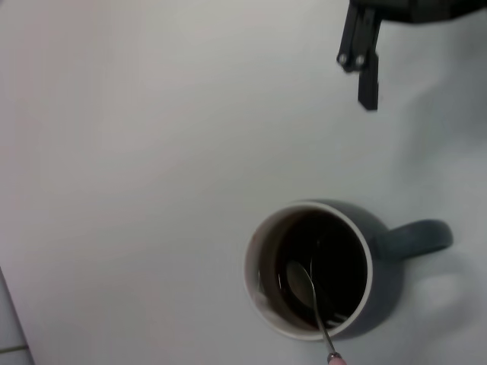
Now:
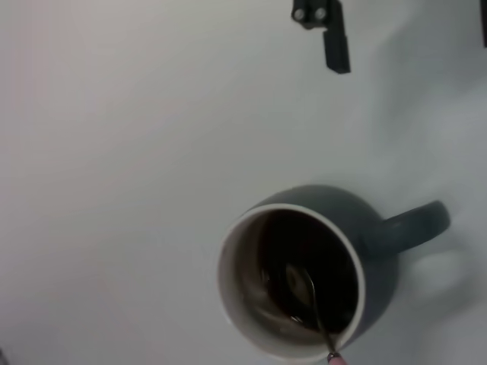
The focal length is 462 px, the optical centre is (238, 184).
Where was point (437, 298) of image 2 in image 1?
[435, 315]
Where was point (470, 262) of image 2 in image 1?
[468, 285]
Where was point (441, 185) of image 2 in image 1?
[448, 215]
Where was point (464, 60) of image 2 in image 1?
out of view
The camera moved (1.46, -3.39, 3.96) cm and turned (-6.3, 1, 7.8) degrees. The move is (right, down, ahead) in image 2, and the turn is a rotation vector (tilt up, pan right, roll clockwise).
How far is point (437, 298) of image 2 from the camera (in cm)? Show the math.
Match in image 1: (435, 315)
Lens distortion: small
With the camera's turn undone = (435, 315) rotated by (6.3, -1, -7.8) degrees = (434, 235)
Parallax in y = 235 - 298 = -63 px
Pixels from centre = 235 - 184 = 51 px
Depth = (focal length × move down - pixels from centre × move ahead) / parallax = (462 × (-3.39) - 51 × 3.96) / (-63) = (-1566.18 - 201.96) / (-63) = -1768.14 / (-63) = 28.1 cm
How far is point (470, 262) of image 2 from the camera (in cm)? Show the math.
Match in image 1: (468, 285)
Lens distortion: small
With the camera's turn undone = (468, 285) rotated by (6.3, -1, -7.8) degrees = (463, 202)
Parallax in y = 202 - 262 = -60 px
Pixels from centre = 202 - 184 = 18 px
Depth = (focal length × move down - pixels from centre × move ahead) / parallax = (462 × (-3.39) - 18 × 3.96) / (-60) = (-1566.18 - 71.28) / (-60) = -1637.46 / (-60) = 27.3 cm
